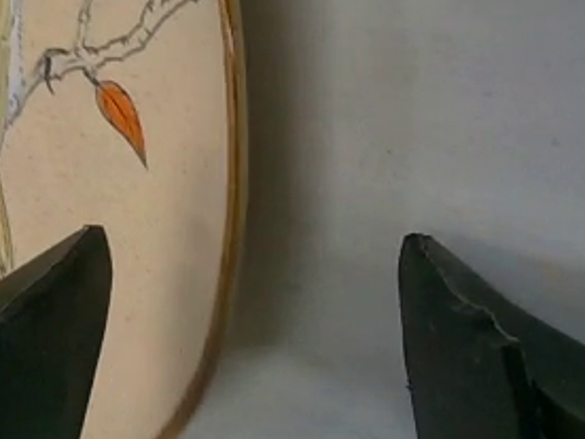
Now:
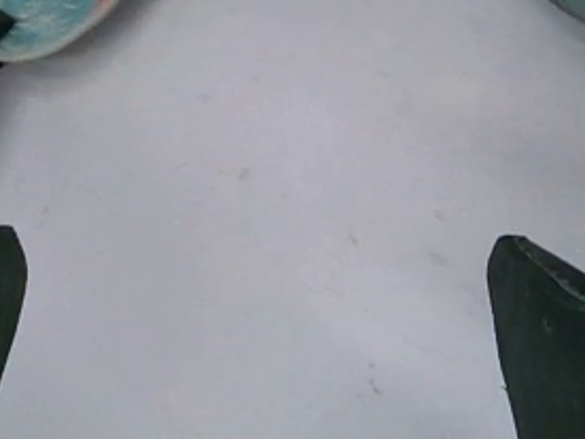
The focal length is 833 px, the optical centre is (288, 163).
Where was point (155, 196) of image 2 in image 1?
out of view
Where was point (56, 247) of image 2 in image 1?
out of view
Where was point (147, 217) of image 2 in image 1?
out of view
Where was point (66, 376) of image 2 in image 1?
out of view
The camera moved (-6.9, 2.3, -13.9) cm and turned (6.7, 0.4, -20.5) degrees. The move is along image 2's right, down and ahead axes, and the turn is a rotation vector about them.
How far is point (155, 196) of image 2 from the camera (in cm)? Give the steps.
Same point in image 1: out of view, so can't triangulate
Depth ~ 40.0 cm
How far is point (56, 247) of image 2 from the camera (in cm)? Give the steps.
Same point in image 1: out of view, so can't triangulate
Depth ~ 43.9 cm
